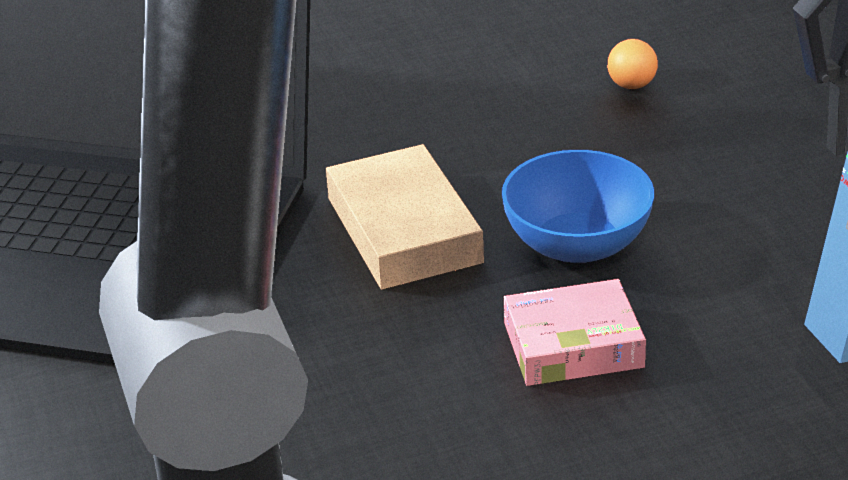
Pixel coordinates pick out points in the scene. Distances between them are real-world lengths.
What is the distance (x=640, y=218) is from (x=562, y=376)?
0.483ft

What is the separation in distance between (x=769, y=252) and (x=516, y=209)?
19.4 centimetres

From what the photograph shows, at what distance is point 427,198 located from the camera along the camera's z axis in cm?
135.3

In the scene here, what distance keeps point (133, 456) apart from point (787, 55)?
27.99 inches

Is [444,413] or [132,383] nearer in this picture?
[132,383]

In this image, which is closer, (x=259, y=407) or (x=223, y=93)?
(x=223, y=93)

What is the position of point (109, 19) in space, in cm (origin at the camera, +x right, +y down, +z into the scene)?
(-25.4, -17.8, 142.1)

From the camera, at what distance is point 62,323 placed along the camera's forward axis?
128.0cm

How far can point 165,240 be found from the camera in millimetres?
906

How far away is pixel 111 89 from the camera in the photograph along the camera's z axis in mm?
1438

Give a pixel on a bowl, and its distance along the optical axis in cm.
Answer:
[578,204], 137.4 cm

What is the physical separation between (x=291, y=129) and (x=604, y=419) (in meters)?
0.379

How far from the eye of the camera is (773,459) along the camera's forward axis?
114.9cm

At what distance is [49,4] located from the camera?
143.1 centimetres

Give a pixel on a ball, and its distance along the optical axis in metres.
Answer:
(632, 64), 1.497 metres

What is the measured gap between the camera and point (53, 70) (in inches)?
56.97

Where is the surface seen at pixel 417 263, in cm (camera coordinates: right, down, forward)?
(-0.5, 1.7, 131.1)

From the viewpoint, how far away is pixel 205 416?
942mm

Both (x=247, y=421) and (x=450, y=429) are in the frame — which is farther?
(x=450, y=429)
